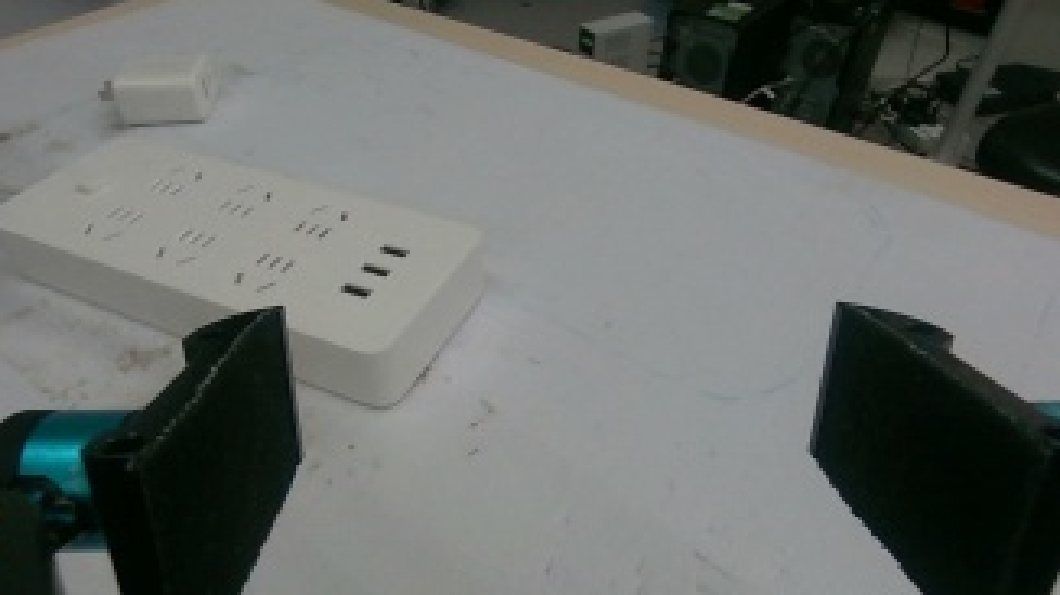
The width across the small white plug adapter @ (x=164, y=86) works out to 3.7 centimeters.
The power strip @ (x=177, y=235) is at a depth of 29.9 centimeters.
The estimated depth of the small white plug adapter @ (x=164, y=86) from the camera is 42.3 centimeters.
